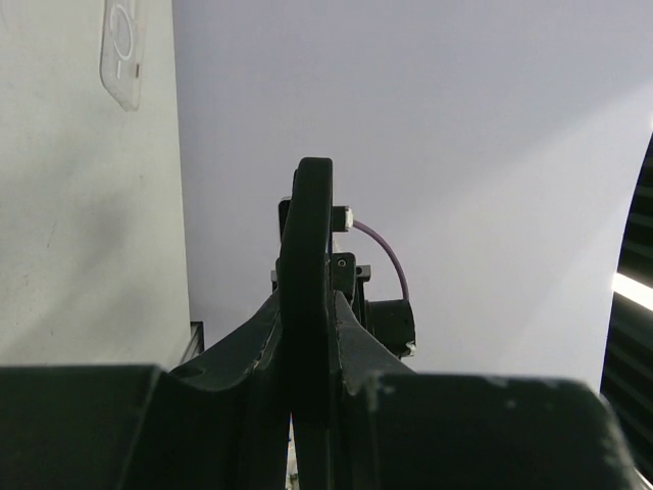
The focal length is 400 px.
Q: depth of the case @ (121, 56)
A. 0.426 m B. 1.661 m C. 0.841 m D. 3.281 m
A: A.
Q: Given 0.98 m, is the spot at pixel (497, 160) nearer the camera than that?
A. No B. Yes
A: B.
Q: what's the real distance the case @ (121, 56) to the spot at pixel (636, 128)
A. 1.658 m B. 0.917 m
A: B.
